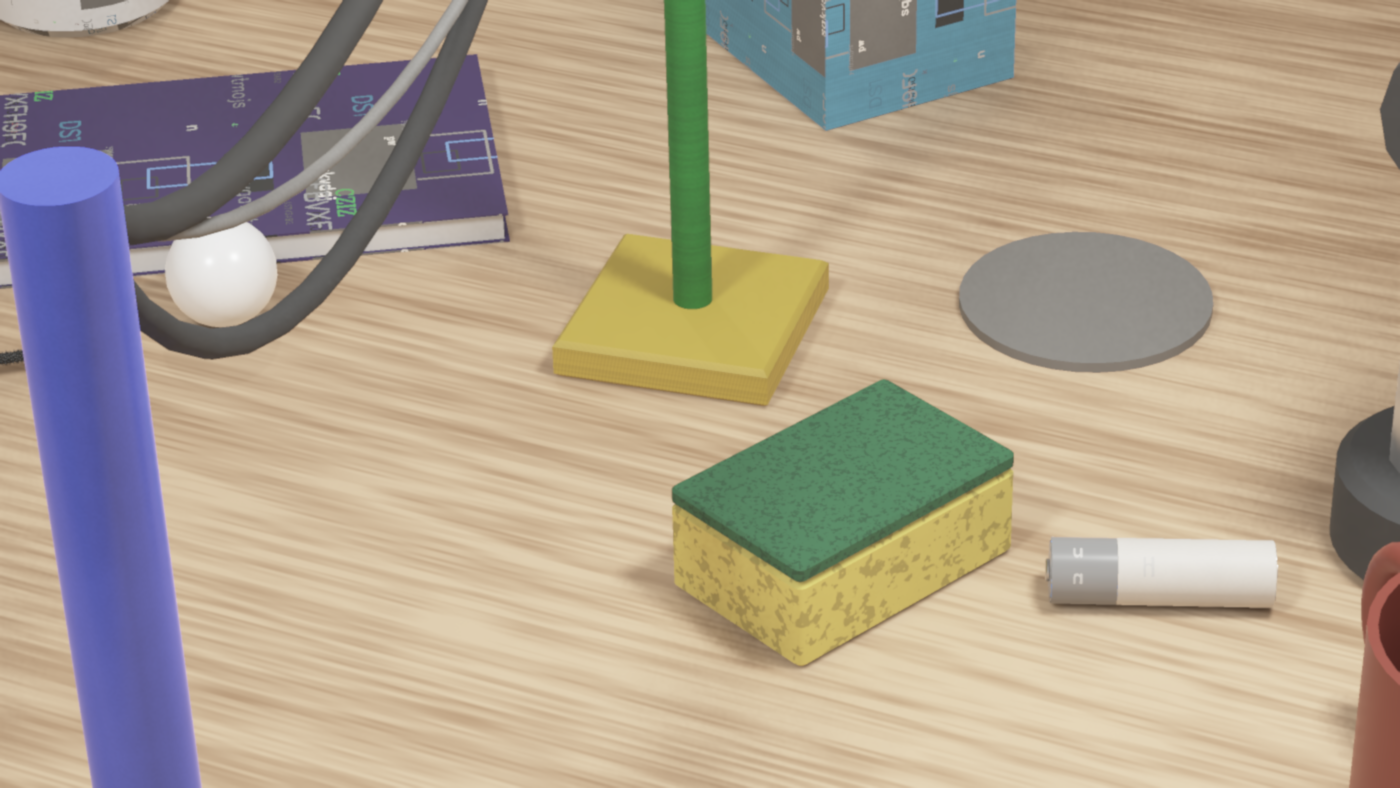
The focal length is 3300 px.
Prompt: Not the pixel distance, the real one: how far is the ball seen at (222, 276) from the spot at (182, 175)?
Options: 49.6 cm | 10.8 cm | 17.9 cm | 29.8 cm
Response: 10.8 cm

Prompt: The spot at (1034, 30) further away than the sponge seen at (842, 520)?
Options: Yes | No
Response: Yes

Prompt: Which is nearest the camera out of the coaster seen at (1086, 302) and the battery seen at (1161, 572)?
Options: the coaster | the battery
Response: the battery

